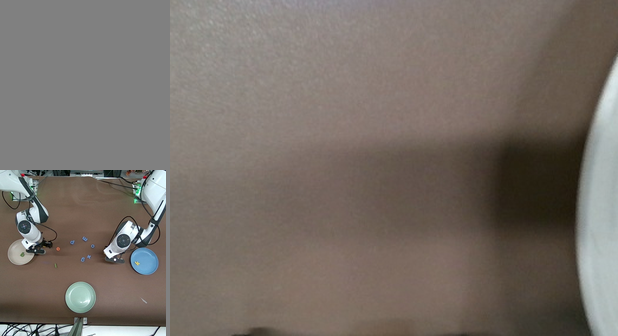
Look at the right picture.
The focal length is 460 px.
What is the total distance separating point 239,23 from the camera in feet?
0.453

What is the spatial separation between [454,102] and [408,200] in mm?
33

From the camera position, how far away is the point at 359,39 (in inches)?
5.42

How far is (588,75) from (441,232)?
0.064m

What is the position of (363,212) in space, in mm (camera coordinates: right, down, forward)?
(-10, 14, 145)

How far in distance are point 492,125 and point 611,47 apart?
0.040 m

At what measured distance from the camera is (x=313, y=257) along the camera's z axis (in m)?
0.148

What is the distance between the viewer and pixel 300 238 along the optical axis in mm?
148

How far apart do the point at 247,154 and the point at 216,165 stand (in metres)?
0.011

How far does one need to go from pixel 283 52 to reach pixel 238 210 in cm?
5.2

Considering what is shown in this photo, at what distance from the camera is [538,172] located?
0.461 ft

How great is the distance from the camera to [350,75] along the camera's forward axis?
13.9cm

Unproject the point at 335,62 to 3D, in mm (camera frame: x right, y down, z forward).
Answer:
(-17, -32, 139)

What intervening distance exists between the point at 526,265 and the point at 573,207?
2.3 cm

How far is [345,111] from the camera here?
14.1cm

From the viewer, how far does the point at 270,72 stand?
0.140m

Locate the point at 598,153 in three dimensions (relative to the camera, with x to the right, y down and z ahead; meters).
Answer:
(0.050, -0.004, 0.112)

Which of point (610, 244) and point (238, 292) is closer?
point (610, 244)

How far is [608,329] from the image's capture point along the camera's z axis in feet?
0.404
